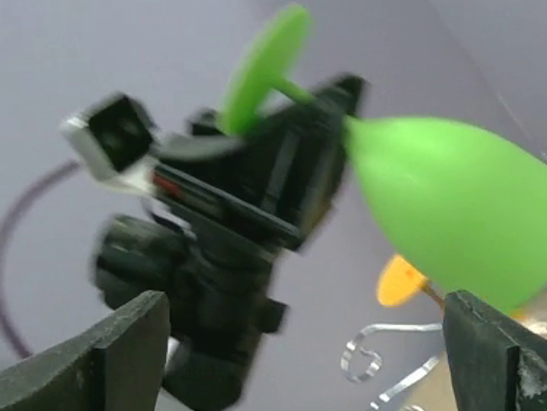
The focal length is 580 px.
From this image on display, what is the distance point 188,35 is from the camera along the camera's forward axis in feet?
2.868

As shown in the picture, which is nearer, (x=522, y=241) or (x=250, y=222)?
(x=522, y=241)

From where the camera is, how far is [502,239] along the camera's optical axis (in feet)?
0.798

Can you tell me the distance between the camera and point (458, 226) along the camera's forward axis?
9.81 inches

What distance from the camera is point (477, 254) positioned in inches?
9.76

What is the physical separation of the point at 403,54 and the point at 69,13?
527 millimetres

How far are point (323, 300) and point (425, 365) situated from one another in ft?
0.714

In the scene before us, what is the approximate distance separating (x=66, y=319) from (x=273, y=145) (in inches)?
25.14

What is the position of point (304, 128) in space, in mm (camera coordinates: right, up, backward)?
(16, 38, -291)

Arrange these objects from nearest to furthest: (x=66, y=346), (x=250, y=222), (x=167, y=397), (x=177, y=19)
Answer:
(x=66, y=346)
(x=250, y=222)
(x=167, y=397)
(x=177, y=19)

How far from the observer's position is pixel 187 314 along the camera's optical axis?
403 mm

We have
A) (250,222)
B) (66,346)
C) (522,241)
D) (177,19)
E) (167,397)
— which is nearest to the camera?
(66,346)

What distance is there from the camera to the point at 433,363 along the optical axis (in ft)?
3.094

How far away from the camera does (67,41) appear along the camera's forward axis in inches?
32.50

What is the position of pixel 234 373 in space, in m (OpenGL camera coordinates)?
(-0.029, -0.126, -0.424)

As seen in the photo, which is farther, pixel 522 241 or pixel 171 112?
pixel 171 112

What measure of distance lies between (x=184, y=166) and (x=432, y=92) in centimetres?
76.8

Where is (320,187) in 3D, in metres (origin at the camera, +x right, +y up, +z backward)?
(0.025, 0.009, -0.299)

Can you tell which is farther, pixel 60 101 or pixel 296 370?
pixel 296 370

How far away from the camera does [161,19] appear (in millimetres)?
862

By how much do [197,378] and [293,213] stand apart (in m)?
0.182

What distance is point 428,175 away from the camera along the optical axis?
0.841 ft

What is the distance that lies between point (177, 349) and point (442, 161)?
256 mm
